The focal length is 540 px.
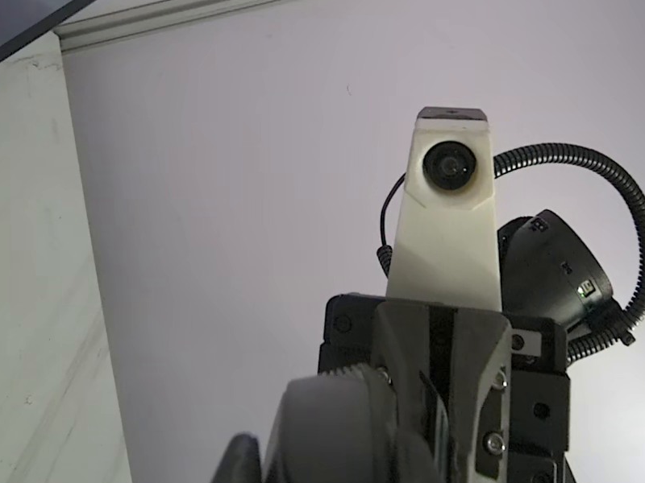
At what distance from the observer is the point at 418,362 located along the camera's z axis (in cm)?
19.0

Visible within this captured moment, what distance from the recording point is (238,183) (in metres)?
0.776

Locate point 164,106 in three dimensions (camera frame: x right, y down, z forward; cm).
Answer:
(-23.0, -18.6, 77.4)

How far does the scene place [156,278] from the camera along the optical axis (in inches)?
30.41

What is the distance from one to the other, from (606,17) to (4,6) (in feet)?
2.569

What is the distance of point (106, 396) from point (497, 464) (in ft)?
1.943

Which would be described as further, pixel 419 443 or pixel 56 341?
pixel 56 341

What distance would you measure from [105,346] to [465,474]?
2.062ft

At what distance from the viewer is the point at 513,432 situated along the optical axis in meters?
0.229

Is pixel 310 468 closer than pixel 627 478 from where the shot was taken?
Yes

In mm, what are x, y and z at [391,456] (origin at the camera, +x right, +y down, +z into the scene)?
(11, 31, 92)

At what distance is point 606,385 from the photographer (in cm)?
77.1

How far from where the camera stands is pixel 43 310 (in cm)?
57.4

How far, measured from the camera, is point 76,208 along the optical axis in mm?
696

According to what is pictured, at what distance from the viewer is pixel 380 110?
2.535 feet

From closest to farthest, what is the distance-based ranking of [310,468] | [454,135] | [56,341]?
[310,468], [454,135], [56,341]

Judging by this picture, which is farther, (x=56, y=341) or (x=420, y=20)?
(x=420, y=20)

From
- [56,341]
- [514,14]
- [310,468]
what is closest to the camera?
[310,468]

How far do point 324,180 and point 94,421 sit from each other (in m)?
0.393

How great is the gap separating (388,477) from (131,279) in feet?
2.414

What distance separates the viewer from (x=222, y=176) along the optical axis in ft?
2.545

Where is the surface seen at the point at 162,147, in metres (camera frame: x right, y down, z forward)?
(-0.230, -0.130, 0.774)

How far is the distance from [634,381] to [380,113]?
1.622 feet
